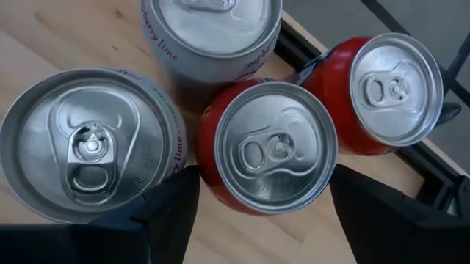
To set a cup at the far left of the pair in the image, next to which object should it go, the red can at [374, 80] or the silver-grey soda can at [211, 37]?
the silver-grey soda can
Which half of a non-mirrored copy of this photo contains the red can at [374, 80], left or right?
right
